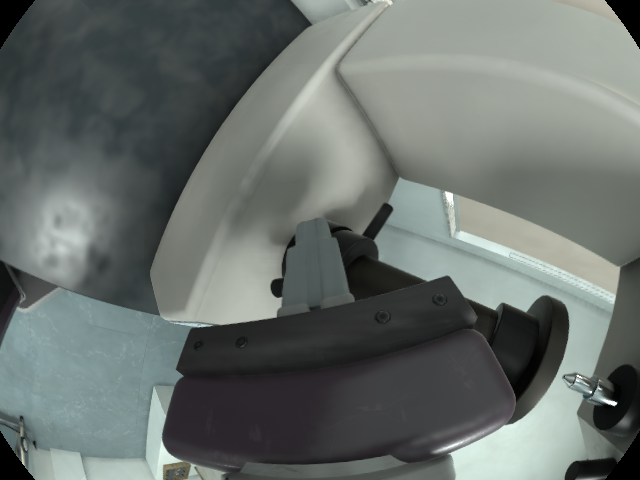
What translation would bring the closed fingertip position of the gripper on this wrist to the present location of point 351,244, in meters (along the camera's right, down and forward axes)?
(0.030, 0.006, 0.037)

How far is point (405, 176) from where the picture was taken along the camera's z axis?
1.034ft

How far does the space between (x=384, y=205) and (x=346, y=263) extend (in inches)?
3.30

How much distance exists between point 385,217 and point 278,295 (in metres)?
0.14

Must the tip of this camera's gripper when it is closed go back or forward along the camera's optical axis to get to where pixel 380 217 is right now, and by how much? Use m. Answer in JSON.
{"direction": "forward", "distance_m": 0.073}

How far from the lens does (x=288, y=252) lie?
0.12m

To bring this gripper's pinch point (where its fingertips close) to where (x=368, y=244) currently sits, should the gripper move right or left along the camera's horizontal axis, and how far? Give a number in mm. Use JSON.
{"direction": "right", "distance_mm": 49}

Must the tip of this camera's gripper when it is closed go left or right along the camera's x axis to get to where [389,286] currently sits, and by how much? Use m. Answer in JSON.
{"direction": "right", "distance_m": 0.057}

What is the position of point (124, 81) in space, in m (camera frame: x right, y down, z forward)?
(-0.266, -0.216, 0.165)

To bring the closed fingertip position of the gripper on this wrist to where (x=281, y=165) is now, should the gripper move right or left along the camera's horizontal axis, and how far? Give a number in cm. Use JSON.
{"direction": "left", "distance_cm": 3.0}

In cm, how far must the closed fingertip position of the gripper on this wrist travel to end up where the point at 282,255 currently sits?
7.4

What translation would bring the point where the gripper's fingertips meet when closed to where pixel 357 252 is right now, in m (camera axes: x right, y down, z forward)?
(0.036, 0.013, 0.045)

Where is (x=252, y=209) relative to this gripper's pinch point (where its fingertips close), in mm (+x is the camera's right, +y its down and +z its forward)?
(-52, -23, 24)

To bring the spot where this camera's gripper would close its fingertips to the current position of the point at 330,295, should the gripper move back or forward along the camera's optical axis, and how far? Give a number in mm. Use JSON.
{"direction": "back", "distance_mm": 70}

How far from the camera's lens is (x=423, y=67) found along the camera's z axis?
0.12 metres

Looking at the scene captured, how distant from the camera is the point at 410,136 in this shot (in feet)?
0.72

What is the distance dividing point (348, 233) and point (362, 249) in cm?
2.0

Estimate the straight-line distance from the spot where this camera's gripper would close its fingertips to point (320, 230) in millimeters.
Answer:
25

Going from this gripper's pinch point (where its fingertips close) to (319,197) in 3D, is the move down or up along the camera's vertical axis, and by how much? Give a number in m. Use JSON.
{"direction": "up", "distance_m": 0.042}

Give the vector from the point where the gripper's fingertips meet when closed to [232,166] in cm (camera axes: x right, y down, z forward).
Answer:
(-8.0, -6.7, 4.0)
